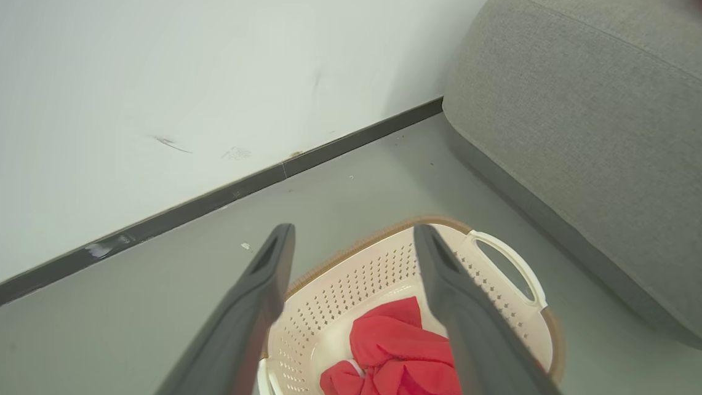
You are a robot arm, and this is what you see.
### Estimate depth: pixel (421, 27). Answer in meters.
0.542 m

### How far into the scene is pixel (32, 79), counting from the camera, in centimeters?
31.3 cm

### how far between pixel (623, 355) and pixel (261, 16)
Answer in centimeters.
70.9 cm

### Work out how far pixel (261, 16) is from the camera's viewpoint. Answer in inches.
15.6 in

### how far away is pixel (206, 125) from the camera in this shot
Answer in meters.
0.469 m

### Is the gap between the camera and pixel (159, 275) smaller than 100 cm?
yes

